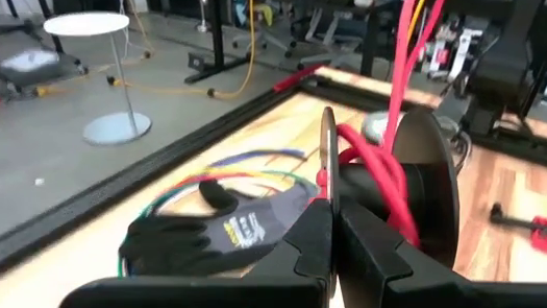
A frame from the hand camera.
How much distance separates the camera from pixel (536, 42) in inches?
Answer: Approximately 31.0 inches.
How much distance separates the camera from pixel (361, 297) in inches?
Answer: Approximately 2.8 inches.
How much distance separates the camera from pixel (260, 124) in inches?
Answer: Approximately 24.9 inches.
